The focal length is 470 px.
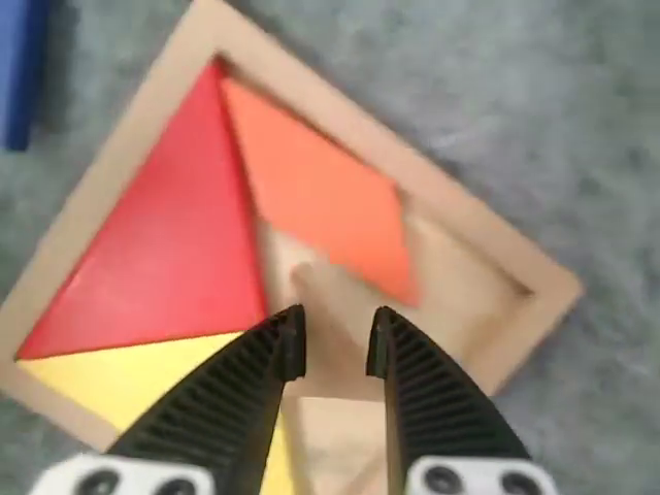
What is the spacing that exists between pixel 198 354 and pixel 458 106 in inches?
3.93

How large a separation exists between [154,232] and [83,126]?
0.036 meters

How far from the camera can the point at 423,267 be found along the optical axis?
0.447 ft

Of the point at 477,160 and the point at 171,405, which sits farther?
the point at 477,160

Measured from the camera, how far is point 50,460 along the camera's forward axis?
0.150m

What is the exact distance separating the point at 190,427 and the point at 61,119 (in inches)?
3.69

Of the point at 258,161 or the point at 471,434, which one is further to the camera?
the point at 258,161

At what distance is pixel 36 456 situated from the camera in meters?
0.149

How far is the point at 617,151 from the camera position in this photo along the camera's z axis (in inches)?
5.12

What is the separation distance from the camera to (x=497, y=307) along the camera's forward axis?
0.138 metres

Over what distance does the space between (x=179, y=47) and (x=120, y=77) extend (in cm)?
2.3

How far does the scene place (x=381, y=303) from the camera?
0.452ft

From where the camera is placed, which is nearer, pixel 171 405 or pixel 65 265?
pixel 171 405

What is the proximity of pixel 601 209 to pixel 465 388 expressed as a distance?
0.074 metres

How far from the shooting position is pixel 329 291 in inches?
5.39

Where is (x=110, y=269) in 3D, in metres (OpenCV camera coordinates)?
(-0.059, 0.007, 0.129)

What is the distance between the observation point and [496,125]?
129 millimetres

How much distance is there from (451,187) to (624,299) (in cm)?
6.4

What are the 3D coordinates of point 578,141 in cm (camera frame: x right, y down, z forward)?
(7.0, -2.8, 13.0)

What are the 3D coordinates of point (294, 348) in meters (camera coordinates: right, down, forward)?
(-0.007, 0.026, 0.113)

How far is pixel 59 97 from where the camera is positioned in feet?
0.420
